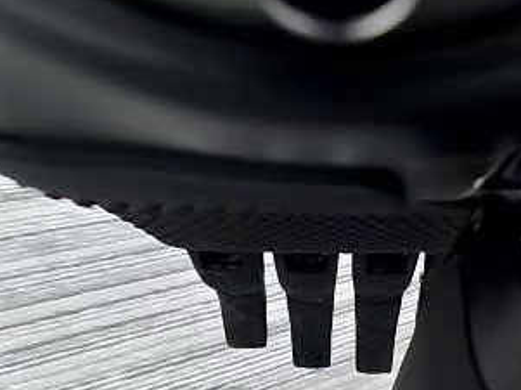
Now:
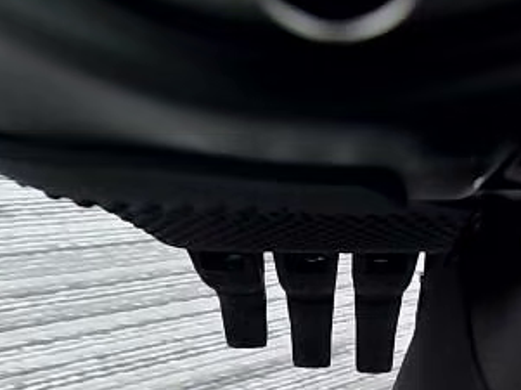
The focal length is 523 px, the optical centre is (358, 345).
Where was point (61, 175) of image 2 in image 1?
on the gripper
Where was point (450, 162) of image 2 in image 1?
on the gripper
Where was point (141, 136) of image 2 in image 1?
on the gripper
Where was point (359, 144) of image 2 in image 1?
on the gripper
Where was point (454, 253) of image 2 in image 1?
on the gripper
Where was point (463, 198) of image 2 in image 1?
on the gripper
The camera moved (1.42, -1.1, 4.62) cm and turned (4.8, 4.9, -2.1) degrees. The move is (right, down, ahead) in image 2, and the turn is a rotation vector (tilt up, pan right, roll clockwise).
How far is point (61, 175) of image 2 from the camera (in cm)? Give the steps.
In image 1: it moves with the camera, so can't triangulate
Estimated depth ~ 5.8 cm
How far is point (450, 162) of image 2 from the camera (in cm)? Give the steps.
In image 1: it moves with the camera, so can't triangulate
Estimated depth ~ 5.8 cm
